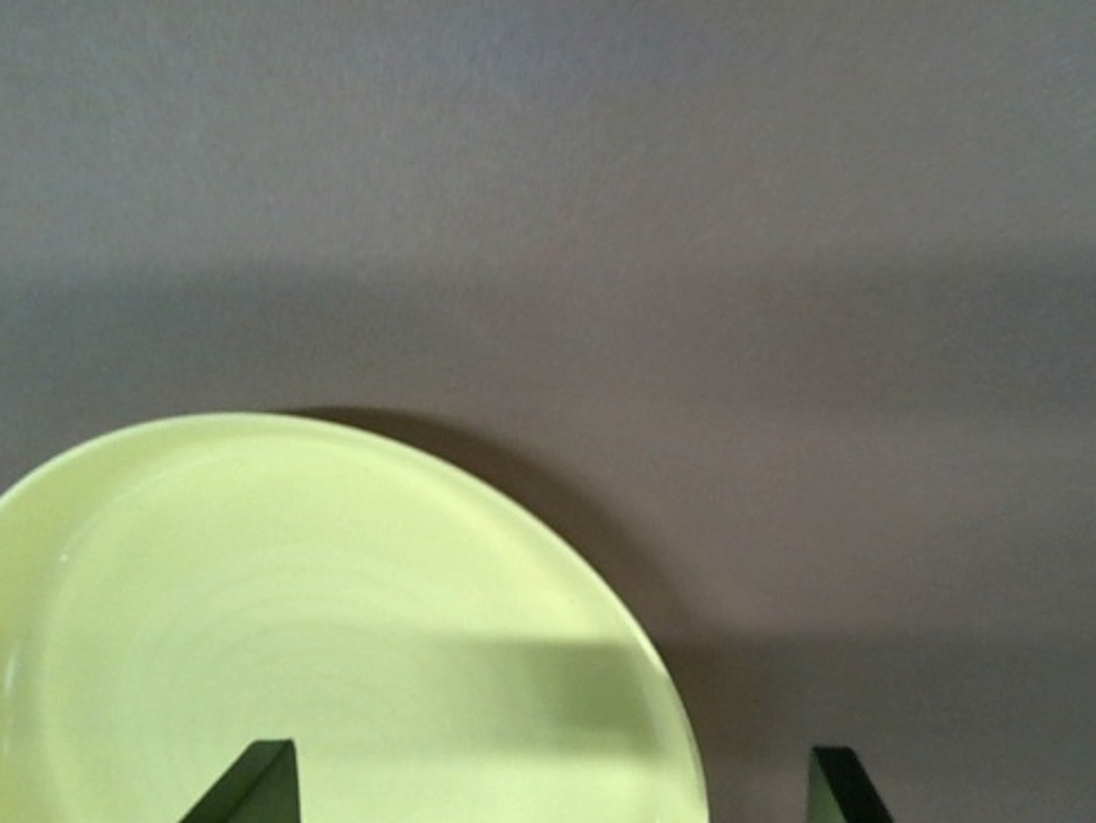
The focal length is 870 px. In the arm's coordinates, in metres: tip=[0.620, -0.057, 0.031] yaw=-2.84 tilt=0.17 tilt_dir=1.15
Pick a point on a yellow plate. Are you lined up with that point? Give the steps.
Yellow plate: at (207, 584)
Going straight down, the gripper lands at: (583, 693)
Gap right in the image ≈ -0.086 m
Gap up in the image ≈ 0.022 m
Image right, in the arm's axes = (cos(yaw), sin(yaw)) = (cos(-2.84), sin(-2.84)) = (-0.955, -0.297)
Image up, in the arm's axes = (-sin(yaw), cos(yaw)) = (0.297, -0.955)
Move = gap right × image right + gap up × image up = -0.086 × (-0.955, -0.297) + 0.022 × (0.297, -0.955) = (0.089, 0.005) m
New position = tip + move = (0.620, -0.057) + (0.089, 0.005) = (0.709, -0.052) m
Length of the move = √(0.089² + 0.005²) = 0.089 m
Lined up (within 0.02 m)? 0.089 ≥ 0.02, so no
